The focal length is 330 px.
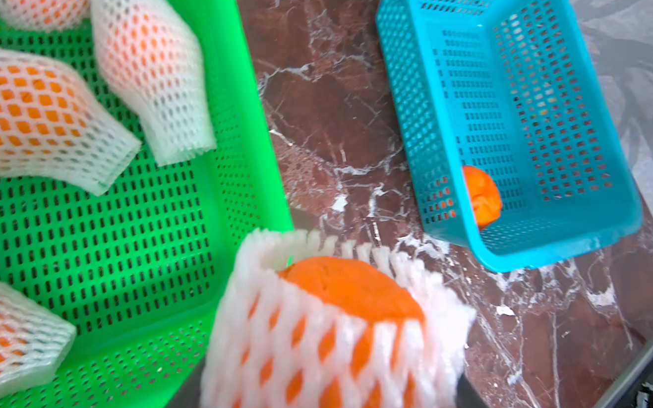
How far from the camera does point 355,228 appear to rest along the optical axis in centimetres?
35.9

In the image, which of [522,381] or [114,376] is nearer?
[114,376]

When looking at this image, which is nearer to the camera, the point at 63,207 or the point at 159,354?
the point at 159,354

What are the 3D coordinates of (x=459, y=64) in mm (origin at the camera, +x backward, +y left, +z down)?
(-464, -190, -187)

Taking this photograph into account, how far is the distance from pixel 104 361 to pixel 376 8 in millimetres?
455

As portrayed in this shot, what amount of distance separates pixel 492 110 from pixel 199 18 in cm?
40.0

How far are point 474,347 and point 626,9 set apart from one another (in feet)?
2.08

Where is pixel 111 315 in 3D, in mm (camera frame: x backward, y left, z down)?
(-262, 165, 79)

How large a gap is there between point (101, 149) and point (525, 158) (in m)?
0.50

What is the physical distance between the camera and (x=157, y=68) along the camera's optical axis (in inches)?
9.29

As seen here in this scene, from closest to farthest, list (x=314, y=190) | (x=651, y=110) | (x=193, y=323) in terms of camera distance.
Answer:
(x=193, y=323) → (x=314, y=190) → (x=651, y=110)

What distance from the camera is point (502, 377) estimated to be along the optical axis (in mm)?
393

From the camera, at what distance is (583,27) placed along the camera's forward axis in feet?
2.08

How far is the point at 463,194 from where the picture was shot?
0.29m

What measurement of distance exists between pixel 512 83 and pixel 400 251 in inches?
11.75

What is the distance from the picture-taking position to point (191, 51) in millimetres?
256

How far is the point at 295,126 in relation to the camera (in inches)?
13.99

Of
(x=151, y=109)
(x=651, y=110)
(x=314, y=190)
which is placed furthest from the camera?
(x=651, y=110)

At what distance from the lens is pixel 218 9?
9.38 inches

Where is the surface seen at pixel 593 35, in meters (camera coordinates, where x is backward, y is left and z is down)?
(-0.627, -0.520, -0.309)

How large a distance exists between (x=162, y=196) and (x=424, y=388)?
0.28 metres

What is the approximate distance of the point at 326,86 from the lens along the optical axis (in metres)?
0.38

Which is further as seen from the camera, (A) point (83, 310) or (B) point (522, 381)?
(B) point (522, 381)
